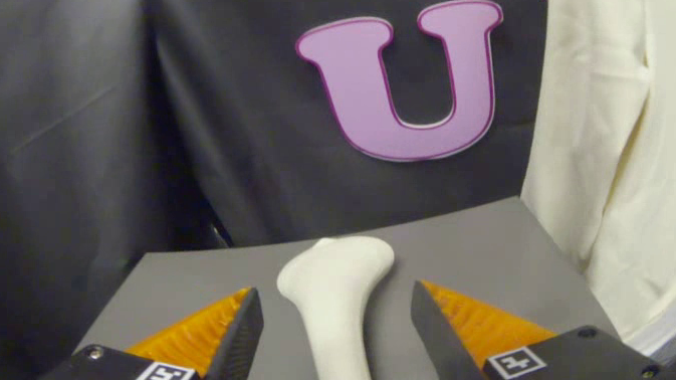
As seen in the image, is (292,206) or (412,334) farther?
(292,206)

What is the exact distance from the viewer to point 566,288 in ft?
0.725

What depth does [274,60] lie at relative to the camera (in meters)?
0.486

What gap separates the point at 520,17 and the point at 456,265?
1.436 feet

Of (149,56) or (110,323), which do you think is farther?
(149,56)

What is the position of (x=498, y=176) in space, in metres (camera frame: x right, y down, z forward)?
(0.310, -0.022, 0.583)

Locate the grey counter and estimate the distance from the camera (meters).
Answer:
[489,248], 0.297 meters

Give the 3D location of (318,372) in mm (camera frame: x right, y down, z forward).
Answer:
(-13, 145, 194)

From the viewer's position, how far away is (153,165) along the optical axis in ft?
1.600

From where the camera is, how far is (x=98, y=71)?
0.387m

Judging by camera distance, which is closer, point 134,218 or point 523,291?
point 523,291

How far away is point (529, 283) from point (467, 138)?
369mm

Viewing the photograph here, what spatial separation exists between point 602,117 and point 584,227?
116 mm

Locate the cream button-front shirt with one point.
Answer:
(639,110)

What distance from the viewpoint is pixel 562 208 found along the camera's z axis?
269 millimetres

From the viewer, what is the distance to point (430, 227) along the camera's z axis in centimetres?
35.2

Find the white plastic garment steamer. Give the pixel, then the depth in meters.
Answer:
(338, 341), 0.206 meters

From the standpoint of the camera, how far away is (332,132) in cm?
56.5

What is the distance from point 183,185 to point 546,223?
56.0 centimetres

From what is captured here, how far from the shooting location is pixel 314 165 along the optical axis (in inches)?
23.74
